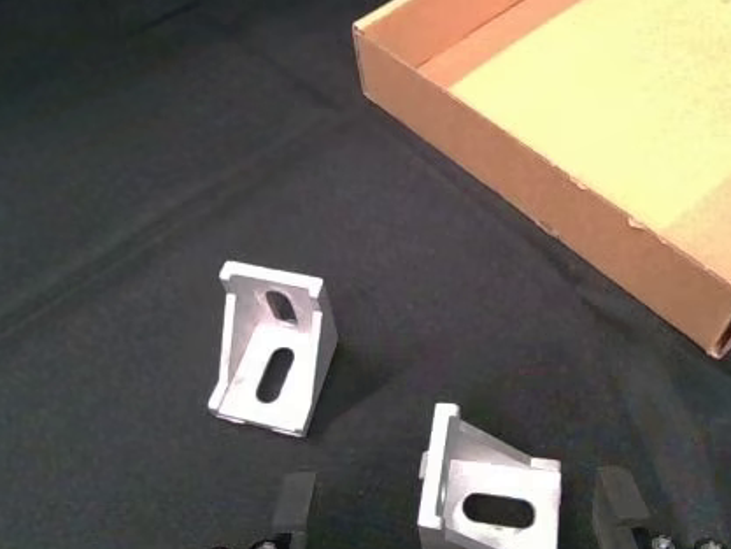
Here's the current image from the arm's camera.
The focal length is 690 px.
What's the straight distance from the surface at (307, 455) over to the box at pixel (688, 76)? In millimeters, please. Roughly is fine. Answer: 250
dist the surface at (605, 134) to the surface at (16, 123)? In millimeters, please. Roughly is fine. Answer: 282
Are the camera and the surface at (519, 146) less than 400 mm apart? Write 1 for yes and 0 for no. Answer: 1
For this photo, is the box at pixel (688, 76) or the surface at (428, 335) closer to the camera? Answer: surface at (428, 335)
